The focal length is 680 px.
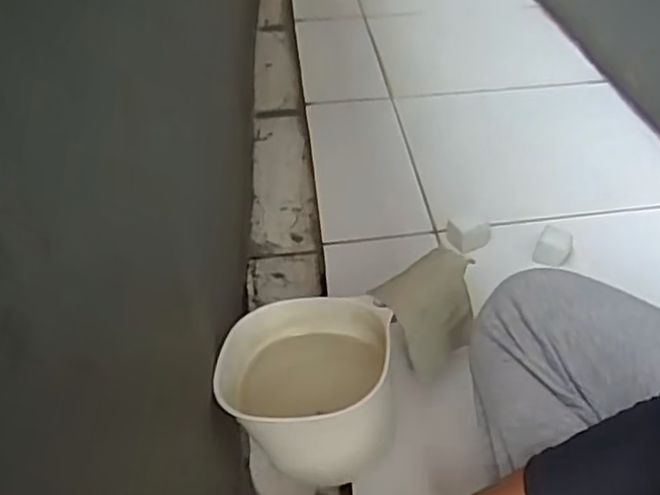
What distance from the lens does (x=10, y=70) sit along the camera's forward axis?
1.749 feet

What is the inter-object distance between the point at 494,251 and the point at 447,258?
0.260 m

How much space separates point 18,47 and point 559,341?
0.428m

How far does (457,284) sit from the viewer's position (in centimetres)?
64.3

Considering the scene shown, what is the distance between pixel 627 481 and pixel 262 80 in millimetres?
1059

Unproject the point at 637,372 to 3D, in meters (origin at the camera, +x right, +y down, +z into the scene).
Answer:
(0.205, 0.083, 0.428)

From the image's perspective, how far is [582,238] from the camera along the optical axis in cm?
87.1

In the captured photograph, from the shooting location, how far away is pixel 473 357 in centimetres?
53.4

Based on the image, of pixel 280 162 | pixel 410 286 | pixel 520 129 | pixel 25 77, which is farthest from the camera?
pixel 520 129

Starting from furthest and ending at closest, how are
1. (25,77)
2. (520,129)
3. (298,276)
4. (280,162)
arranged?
1. (520,129)
2. (280,162)
3. (298,276)
4. (25,77)

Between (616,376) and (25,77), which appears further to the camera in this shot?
(25,77)

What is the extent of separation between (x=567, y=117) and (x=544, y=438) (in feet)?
3.092

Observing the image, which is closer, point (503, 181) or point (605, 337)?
point (605, 337)

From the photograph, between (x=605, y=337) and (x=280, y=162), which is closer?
(x=605, y=337)

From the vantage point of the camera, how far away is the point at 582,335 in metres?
0.454

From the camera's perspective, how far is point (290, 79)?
4.074 feet

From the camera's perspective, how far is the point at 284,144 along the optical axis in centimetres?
110.6

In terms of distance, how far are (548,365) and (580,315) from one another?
0.047m

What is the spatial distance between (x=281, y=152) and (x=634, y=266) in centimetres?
55.2

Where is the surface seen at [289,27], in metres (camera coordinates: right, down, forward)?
(-0.074, -0.428, 1.407)

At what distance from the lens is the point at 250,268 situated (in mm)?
869

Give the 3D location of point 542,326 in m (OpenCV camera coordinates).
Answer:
(0.154, 0.057, 0.478)

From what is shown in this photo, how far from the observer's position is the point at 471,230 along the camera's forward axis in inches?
32.80
